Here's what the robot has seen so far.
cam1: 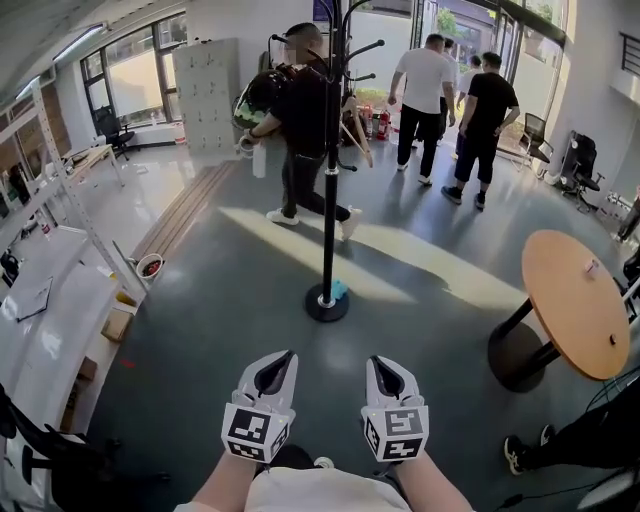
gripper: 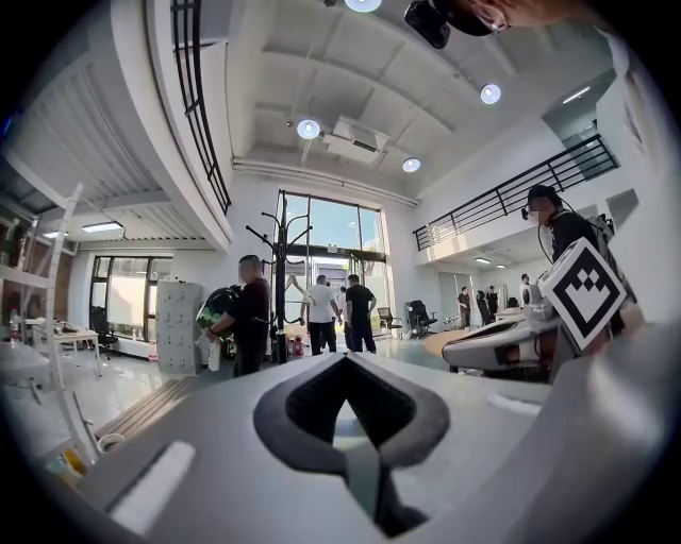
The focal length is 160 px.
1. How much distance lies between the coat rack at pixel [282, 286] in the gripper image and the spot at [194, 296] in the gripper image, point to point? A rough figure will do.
3.0 metres
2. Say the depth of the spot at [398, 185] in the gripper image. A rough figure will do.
5.3 metres
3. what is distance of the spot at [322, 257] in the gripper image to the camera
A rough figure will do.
4.4 metres
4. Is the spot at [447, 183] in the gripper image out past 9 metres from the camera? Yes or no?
no
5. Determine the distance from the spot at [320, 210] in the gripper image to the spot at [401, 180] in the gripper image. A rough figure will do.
3.4 metres
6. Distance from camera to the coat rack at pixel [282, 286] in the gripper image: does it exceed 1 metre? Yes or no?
no
